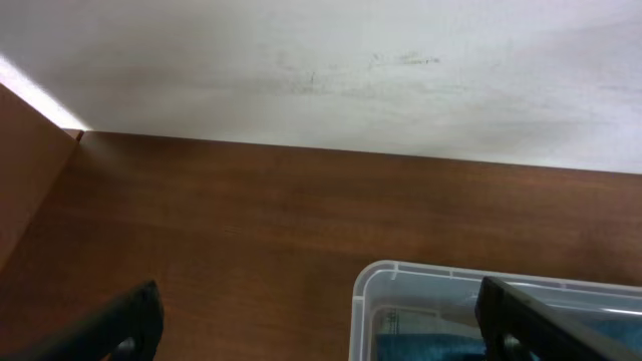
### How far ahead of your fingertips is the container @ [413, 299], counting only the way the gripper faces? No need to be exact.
Roughly 6 inches ahead of the tips.

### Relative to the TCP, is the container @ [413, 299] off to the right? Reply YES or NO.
YES

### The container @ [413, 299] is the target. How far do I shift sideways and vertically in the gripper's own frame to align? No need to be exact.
Move 3 inches to the right and 6 inches down.

